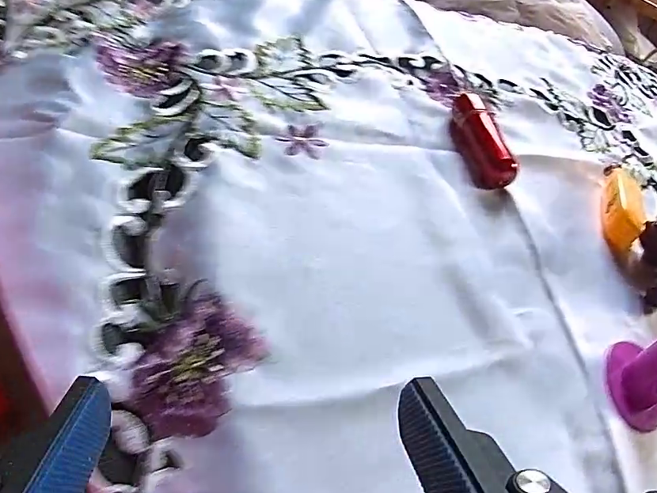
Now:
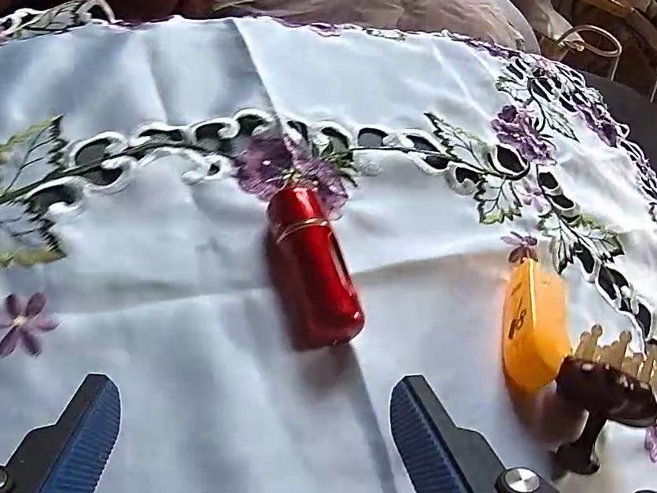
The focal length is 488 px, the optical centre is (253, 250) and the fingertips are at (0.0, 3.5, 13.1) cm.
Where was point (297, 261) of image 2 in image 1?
[475, 133]
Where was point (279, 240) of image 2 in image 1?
[461, 124]
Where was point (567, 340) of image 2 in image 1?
[646, 217]
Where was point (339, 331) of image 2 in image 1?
[504, 175]
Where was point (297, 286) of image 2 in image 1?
[475, 148]
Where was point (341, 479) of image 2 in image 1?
[512, 265]
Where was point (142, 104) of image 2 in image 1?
[355, 39]
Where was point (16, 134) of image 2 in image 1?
[270, 41]
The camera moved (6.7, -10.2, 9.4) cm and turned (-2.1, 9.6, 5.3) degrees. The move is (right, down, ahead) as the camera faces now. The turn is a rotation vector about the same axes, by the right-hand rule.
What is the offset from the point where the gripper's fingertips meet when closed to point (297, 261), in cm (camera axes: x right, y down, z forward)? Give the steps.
Match in image 1: (475, 133)
Lens distortion: too large to triangulate
Depth ≈ 20.5 cm
Right of the camera = (x − centre x) × depth / focal length = (297 − 253) × 20.5 / 488 = 1.8 cm
Down from the camera = (y − centre y) × depth / focal length = (261 − 250) × 20.5 / 488 = 0.5 cm
Offset = (right, down, depth) − fingertips = (1.8, 0.5, 20.5) − (0.0, 3.5, 13.1) = (1.8, -3.0, 7.4) cm
Between the fingers? no
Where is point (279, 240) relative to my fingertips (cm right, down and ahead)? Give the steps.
Match in image 1: (461, 124)
Lens distortion: too large to triangulate
Depth ≈ 21.4 cm
Right of the camera = (x − centre x) × depth / focal length = (279 − 253) × 21.4 / 488 = 1.1 cm
Down from the camera = (y − centre y) × depth / focal length = (240 − 250) × 21.4 / 488 = -0.4 cm
Offset = (right, down, depth) − fingertips = (1.1, -0.4, 21.4) − (0.0, 3.5, 13.1) = (1.1, -3.9, 8.3) cm
Between the fingers? no
